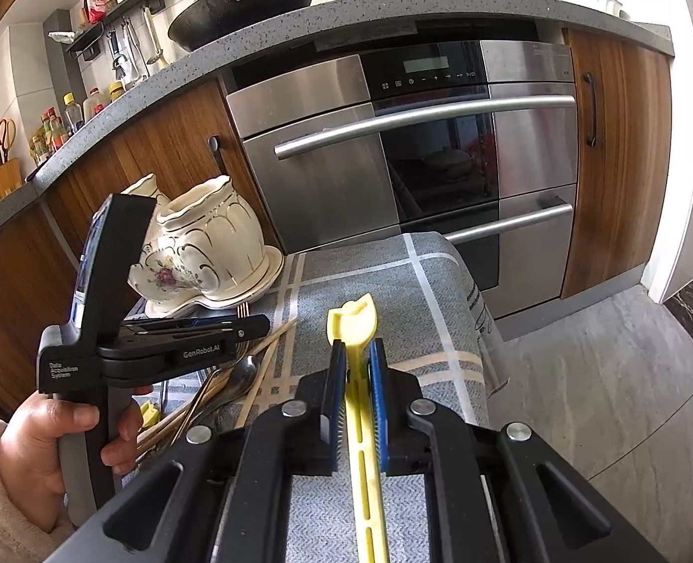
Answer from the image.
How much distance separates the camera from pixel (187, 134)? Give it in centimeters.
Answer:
38.4 cm
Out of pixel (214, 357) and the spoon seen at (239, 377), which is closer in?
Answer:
pixel (214, 357)
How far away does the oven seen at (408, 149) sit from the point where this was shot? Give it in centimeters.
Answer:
43.4 cm
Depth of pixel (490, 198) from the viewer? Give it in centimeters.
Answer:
49.2 cm
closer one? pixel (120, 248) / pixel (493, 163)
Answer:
pixel (120, 248)
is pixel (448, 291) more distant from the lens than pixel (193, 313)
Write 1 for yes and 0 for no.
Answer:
0
